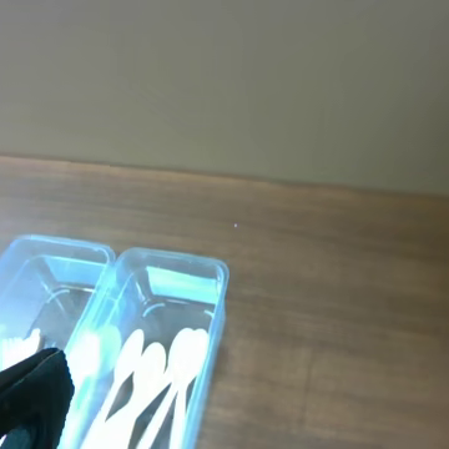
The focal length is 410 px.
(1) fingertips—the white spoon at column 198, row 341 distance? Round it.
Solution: ~40 cm
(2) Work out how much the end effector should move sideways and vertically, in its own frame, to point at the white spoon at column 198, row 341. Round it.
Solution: 8 cm to the left, 25 cm down
